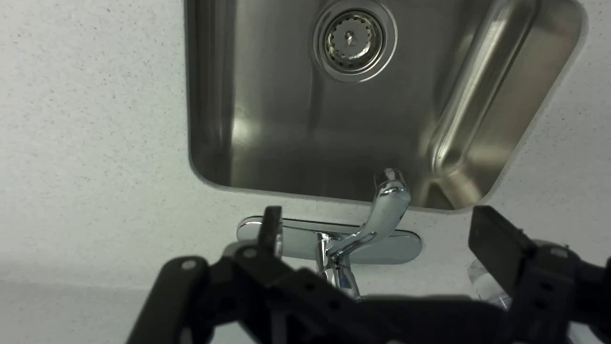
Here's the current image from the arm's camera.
Query: I want to know how far point (x=206, y=61) is from the camera. Roughly is fine.
Result: Somewhere near 45 cm.
Query: What distance separates the spout seen at (x=389, y=213) from point (x=192, y=283)? Roughly is fine.
Result: My estimate is 19 cm.
Query: Say the depth of the spout seen at (x=389, y=213). Roughly is fine.
Result: The camera is 26 cm from the spout seen at (x=389, y=213).
Query: which one closer to camera, point (x=569, y=106) or the drain seen at (x=352, y=41)?
Result: Point (x=569, y=106), it seems.
Query: Could you figure out which of point (x=544, y=292) and point (x=452, y=42) is farther away?
Result: Point (x=452, y=42).
Query: Where along the depth axis is point (x=231, y=23), counting from the camera? Roughly is fine.
Result: 46 cm, roughly.
Query: I'd like to know the distance between the drain seen at (x=352, y=41) and point (x=523, y=279). Roughly is fine.
Result: I'd say 46 cm.
